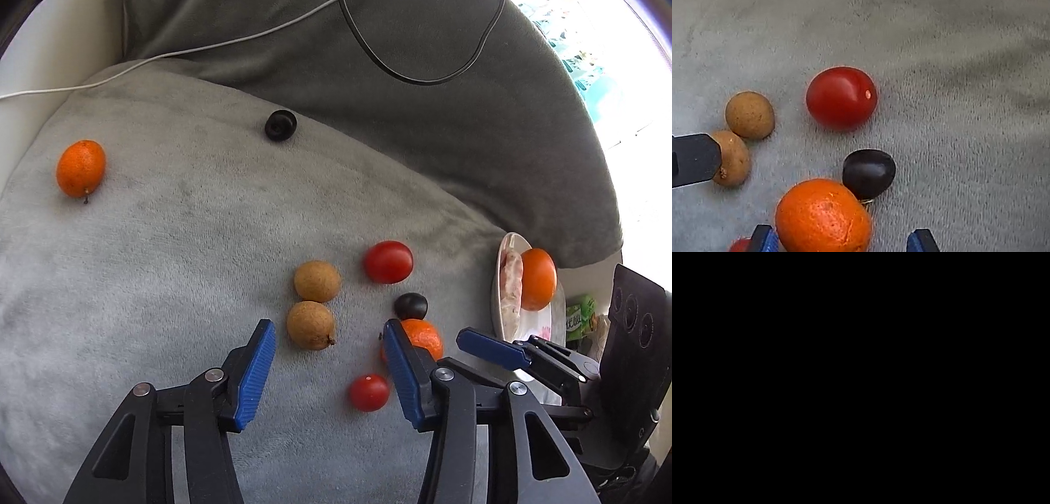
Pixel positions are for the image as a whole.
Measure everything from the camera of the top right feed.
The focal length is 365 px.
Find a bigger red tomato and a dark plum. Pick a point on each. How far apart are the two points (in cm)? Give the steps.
Bigger red tomato: pixel (842, 98), depth ≈ 16.2 cm
Dark plum: pixel (868, 173), depth ≈ 15.3 cm
Gap across the image ≈ 3.5 cm
Depth gap = 16.2 − 15.3 = 0.9 cm
Distance = √(gap across the image² + depth gap²) = √(3.5² + 0.9²) = 3.6 cm
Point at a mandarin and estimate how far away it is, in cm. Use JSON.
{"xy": [824, 227], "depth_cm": 13.3}
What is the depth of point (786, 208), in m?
0.14
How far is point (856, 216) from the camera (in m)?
0.14
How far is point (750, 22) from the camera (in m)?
0.23
